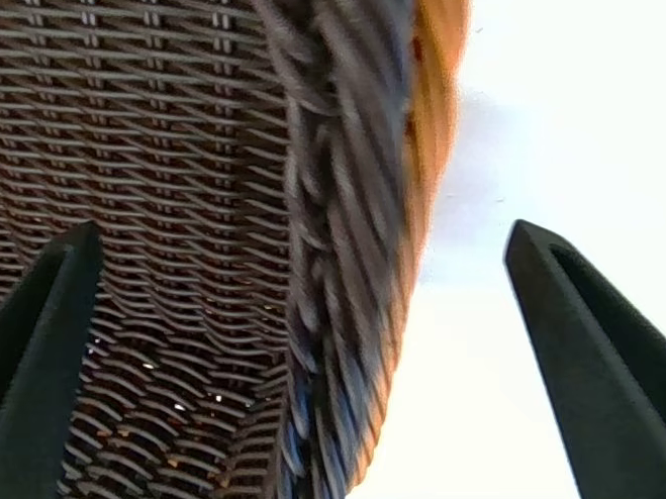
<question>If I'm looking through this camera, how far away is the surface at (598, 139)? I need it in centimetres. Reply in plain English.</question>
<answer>The surface at (598, 139) has a depth from the camera of 25.4 cm.</answer>
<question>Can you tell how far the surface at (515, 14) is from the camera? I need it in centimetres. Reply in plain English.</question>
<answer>In this image, the depth of the surface at (515, 14) is roughly 24.1 cm.</answer>
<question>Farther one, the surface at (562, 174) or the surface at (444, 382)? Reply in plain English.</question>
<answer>Between the surface at (562, 174) and the surface at (444, 382), the greater distance from the camera belongs to the surface at (444, 382).</answer>
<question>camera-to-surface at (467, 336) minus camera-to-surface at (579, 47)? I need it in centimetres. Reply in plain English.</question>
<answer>The extra depth of the surface at (467, 336) over the surface at (579, 47) is 6.8 cm.</answer>
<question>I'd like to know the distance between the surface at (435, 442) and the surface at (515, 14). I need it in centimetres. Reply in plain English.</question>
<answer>Straight-line distance, the surface at (435, 442) to the surface at (515, 14): 21.0 cm.</answer>
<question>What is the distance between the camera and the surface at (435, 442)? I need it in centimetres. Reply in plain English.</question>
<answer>The distance from the camera to the surface at (435, 442) comes out to 34.5 cm.</answer>
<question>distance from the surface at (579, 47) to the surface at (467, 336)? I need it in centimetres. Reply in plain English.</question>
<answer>Straight-line distance, the surface at (579, 47) to the surface at (467, 336): 13.1 cm.</answer>
